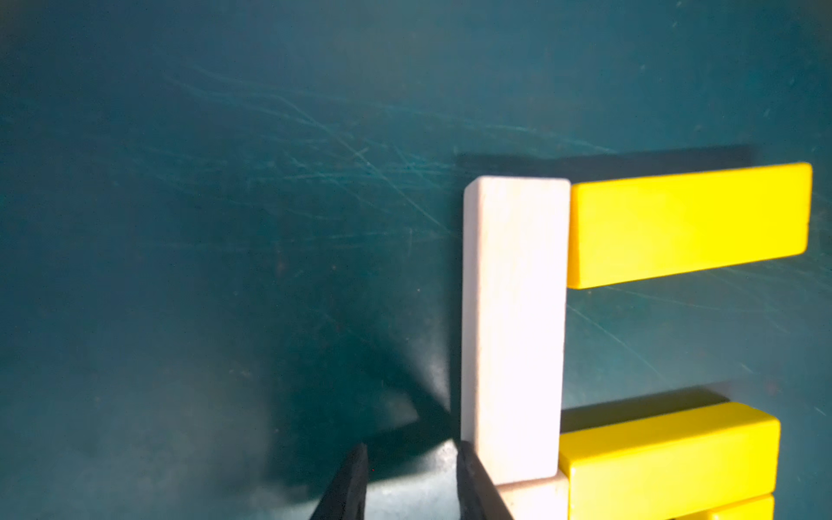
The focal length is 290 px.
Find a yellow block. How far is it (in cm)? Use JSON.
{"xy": [671, 224], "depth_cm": 8.9}
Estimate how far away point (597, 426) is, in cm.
10.7
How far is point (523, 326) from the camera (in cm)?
8.2
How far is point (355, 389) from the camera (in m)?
0.090
